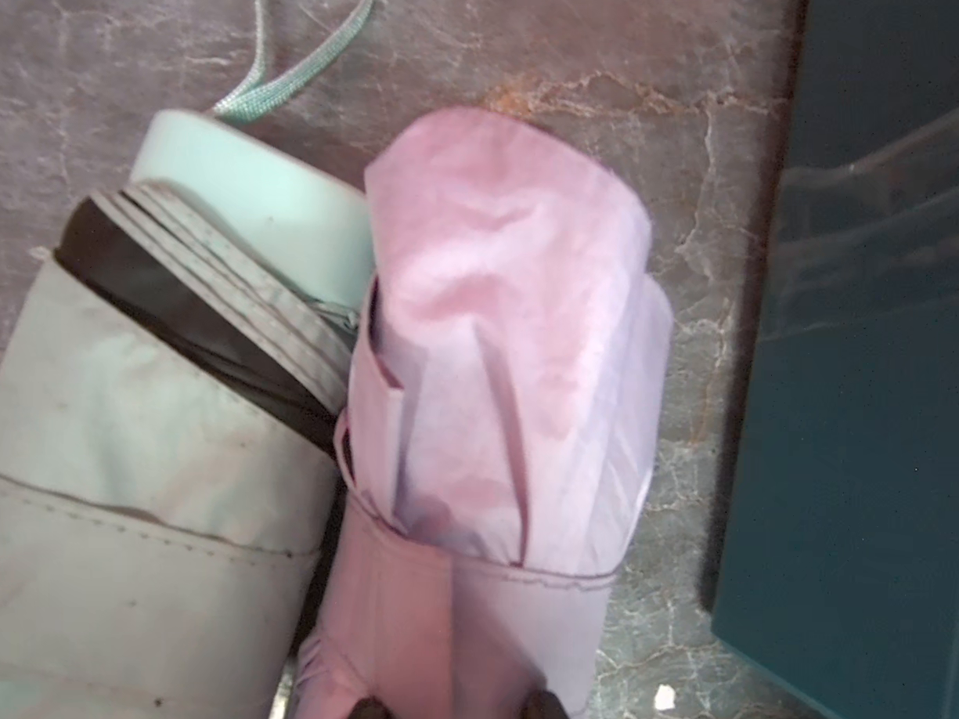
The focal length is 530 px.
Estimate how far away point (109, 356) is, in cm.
9.2
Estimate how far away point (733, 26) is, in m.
0.154
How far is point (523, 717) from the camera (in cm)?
8.7
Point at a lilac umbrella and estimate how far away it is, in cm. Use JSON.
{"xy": [495, 433], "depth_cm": 8.1}
